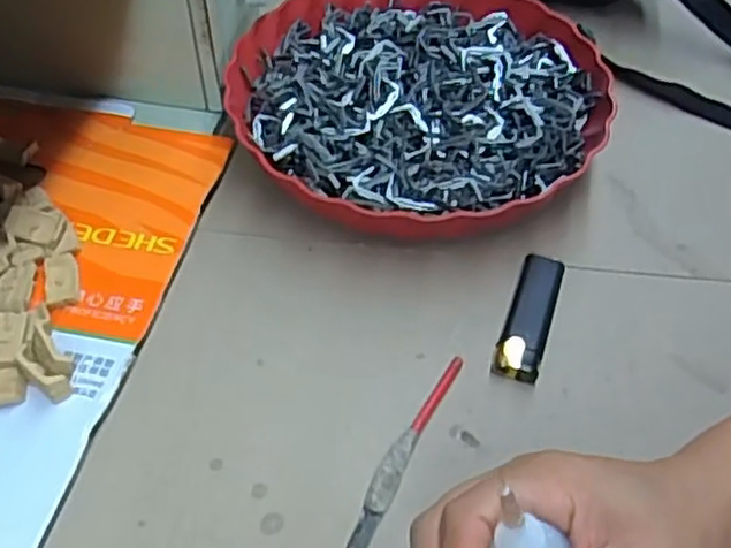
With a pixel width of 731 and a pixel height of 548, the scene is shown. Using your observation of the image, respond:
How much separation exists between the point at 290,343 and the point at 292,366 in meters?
0.01

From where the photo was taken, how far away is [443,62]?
1.849 ft

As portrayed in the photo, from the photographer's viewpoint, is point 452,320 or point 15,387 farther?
point 452,320

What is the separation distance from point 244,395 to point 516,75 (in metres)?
0.29

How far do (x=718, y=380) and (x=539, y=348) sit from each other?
0.314ft

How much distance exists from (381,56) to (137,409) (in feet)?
0.94

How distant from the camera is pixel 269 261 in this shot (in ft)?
1.59

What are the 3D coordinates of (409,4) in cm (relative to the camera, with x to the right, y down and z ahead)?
(3.4, -20.9, 60.7)

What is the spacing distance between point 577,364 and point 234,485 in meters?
0.18

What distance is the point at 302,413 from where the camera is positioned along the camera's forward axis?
42.3cm

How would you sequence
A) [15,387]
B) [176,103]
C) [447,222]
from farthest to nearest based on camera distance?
[176,103]
[447,222]
[15,387]

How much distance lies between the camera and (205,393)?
0.42 metres

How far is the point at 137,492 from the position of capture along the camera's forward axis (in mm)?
391

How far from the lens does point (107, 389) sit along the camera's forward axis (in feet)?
1.35

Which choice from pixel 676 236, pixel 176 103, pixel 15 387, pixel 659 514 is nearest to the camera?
pixel 659 514

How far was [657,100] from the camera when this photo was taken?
57.1cm

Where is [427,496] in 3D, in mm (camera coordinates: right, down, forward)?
(29, 102, 388)

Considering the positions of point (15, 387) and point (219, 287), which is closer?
point (15, 387)

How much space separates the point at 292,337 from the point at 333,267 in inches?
2.15

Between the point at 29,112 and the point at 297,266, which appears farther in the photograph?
the point at 29,112

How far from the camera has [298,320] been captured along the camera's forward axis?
0.46 metres

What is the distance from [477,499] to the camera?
11.07 inches

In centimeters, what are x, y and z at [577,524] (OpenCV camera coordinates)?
(7.2, 8.3, 28.0)
